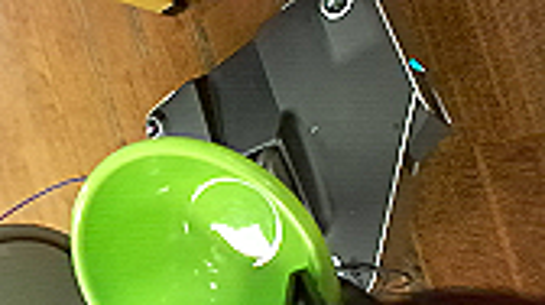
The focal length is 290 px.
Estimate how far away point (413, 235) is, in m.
0.755
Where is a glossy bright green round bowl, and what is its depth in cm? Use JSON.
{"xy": [196, 231], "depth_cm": 17.5}
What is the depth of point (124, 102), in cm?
128.6
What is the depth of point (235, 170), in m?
0.144
